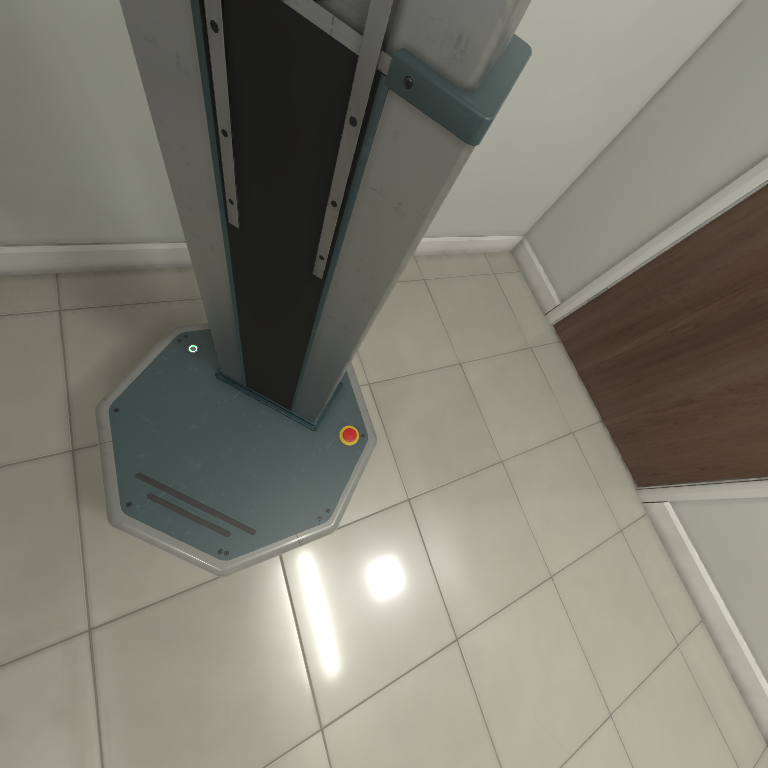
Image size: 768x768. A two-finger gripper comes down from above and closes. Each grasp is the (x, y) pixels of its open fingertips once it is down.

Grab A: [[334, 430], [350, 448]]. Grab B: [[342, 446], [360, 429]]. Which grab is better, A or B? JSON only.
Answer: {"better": "B", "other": "slips"}

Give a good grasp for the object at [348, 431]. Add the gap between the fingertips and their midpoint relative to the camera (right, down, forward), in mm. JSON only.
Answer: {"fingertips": [[341, 426], [357, 444]], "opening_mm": 56, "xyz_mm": [-83, 122, 782]}

